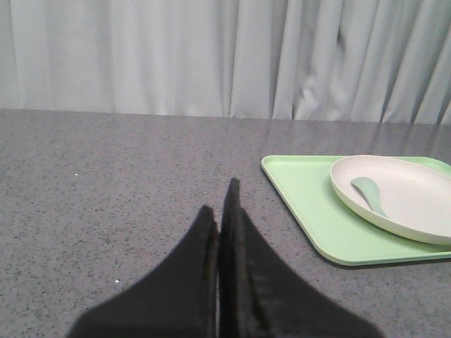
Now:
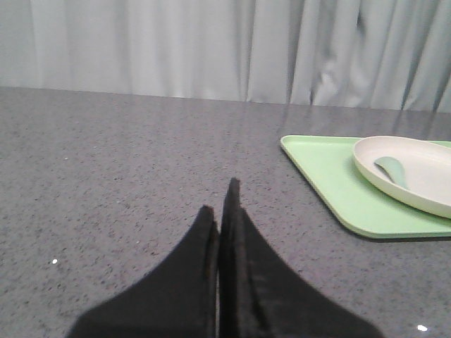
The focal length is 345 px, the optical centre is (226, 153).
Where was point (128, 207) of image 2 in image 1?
[108, 241]
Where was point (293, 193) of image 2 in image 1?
[272, 219]
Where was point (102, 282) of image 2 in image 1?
hidden
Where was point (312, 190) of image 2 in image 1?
[290, 215]
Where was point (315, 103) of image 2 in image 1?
[296, 118]
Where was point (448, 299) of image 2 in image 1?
[415, 328]
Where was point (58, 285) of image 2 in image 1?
[38, 330]
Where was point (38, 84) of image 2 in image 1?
[19, 105]
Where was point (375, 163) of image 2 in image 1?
[351, 183]
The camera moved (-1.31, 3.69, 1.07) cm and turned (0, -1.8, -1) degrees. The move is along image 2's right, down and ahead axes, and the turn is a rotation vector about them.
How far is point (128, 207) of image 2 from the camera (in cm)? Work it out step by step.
Same point in image 1: (108, 241)
Lens distortion: small
With the camera's turn undone = (108, 241) rotated by (0, 1.8, 1) degrees = (118, 238)
Parallax in y = 238 - 207 = 31 px
Pixels from centre = 238 - 153 = 85 px
Depth = (focal length × move down - pixels from centre × move ahead) / parallax = (345 × 3.69 - 85 × 1.07) / 31 = (1273.05 - 90.95) / 31 = 1182.1 / 31 = 38.1 cm
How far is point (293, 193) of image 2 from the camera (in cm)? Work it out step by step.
Same point in image 1: (272, 219)
Lens distortion: small
With the camera's turn undone = (272, 219) rotated by (0, 1.8, 1) degrees = (282, 220)
Parallax in y = 220 - 193 = 27 px
Pixels from centre = 220 - 153 = 67 px
Depth = (focal length × move down - pixels from centre × move ahead) / parallax = (345 × 3.69 - 67 × 1.07) / 27 = (1273.05 - 71.69) / 27 = 1201.36 / 27 = 44.5 cm
